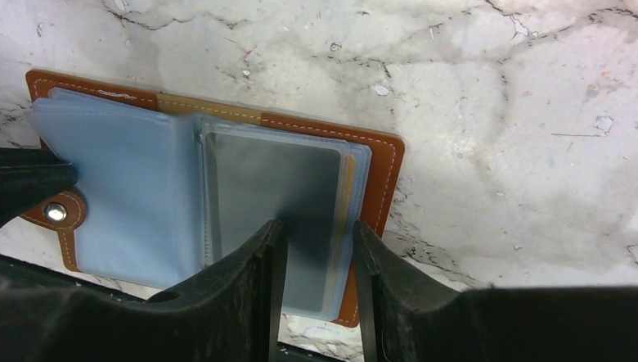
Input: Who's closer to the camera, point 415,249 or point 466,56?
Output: Point 466,56.
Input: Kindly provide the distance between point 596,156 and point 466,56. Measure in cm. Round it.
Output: 7 cm.
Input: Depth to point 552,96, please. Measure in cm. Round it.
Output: 12 cm.
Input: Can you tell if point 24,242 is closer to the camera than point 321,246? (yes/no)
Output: No.
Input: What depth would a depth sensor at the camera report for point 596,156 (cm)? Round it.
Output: 13 cm.
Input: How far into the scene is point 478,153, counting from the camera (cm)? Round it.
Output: 14 cm.
